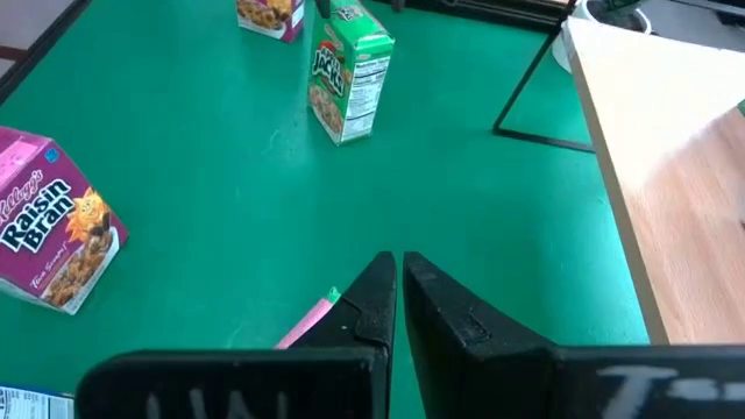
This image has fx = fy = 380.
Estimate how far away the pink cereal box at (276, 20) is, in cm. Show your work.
Physical span ≈ 7.9 cm
Edge pixels: (239, 20), (303, 20)
Span in the image = 303 − 239 = 64 px
Distance from the camera = focal length × physical span / span in the image = 380 × 7.9 / 64 = 46.9 cm
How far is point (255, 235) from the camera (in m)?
0.33
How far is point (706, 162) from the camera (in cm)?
25.1
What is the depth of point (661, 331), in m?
0.18
